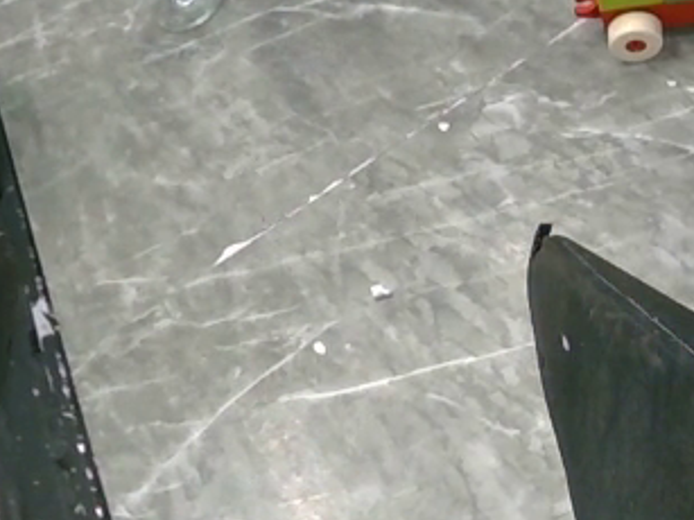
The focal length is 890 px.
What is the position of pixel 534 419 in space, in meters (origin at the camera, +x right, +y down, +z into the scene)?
(0.081, 0.068, 0.404)

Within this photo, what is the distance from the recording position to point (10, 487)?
0.48m

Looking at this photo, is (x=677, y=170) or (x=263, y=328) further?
(x=263, y=328)

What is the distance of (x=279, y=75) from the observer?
1.856ft

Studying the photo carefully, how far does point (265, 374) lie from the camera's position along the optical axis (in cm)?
46.5

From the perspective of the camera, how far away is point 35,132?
0.63 meters

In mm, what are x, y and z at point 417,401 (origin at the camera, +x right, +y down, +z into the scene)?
(32, 65, 428)

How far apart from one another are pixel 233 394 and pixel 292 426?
3.9cm

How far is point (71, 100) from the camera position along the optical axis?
24.90 inches

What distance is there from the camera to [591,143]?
0.46 meters

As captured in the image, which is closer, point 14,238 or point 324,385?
point 324,385

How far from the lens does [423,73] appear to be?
522mm

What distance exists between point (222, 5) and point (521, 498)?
0.40 meters

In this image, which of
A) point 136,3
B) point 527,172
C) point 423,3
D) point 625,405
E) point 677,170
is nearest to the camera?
point 625,405

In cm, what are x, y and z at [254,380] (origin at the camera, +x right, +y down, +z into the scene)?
(-4.8, 6.1, 46.5)

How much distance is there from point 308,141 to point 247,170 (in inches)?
1.64

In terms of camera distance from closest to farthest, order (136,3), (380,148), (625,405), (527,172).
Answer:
1. (625,405)
2. (527,172)
3. (380,148)
4. (136,3)

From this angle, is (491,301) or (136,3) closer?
(491,301)

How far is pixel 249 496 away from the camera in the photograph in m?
0.44

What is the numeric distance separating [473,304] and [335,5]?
244 mm

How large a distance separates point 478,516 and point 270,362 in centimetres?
13.1

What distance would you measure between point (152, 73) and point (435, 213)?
0.836 ft

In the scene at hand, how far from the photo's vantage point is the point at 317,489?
42.5cm
